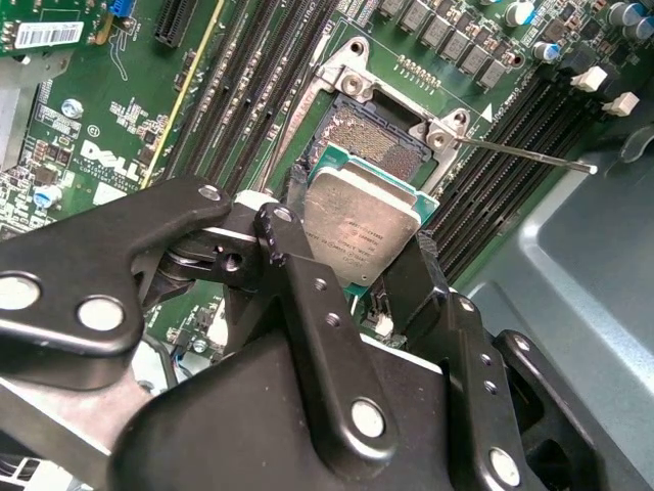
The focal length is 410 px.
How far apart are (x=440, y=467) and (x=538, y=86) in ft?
0.545

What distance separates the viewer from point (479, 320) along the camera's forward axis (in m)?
0.117

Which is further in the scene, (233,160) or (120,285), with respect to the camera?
(233,160)

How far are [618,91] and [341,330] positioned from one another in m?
0.167

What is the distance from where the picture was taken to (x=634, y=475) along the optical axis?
0.084 meters

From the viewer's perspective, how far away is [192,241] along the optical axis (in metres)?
0.100

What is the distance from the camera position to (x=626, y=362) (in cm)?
13.8

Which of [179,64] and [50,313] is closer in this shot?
[50,313]

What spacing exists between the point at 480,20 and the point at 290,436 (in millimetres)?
172

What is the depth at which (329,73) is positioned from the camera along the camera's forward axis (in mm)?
168

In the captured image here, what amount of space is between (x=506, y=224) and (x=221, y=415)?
189 mm

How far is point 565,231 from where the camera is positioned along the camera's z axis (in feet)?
0.625

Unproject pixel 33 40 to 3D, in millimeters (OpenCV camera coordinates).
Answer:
(-82, -57, 112)

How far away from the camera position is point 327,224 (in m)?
0.145

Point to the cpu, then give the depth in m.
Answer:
(364, 220), 0.143 m

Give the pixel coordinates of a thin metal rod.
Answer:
(530, 152)

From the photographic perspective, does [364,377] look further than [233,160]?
No

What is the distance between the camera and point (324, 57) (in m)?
0.167

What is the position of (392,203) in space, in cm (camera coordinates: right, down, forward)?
(2.3, -1.4, 14.1)
